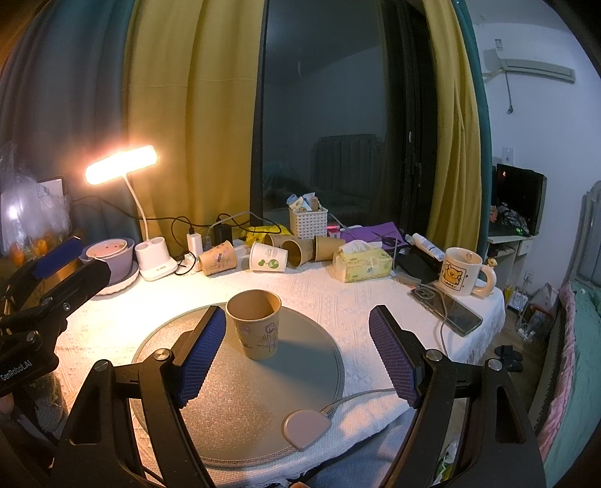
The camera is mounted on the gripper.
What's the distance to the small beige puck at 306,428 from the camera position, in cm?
19.2
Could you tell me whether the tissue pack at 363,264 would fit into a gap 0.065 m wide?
No.
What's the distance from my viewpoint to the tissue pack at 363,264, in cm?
50.1
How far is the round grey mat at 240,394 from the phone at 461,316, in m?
0.403
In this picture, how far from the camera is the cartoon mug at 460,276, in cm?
41.1
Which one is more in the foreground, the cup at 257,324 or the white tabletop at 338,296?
cup
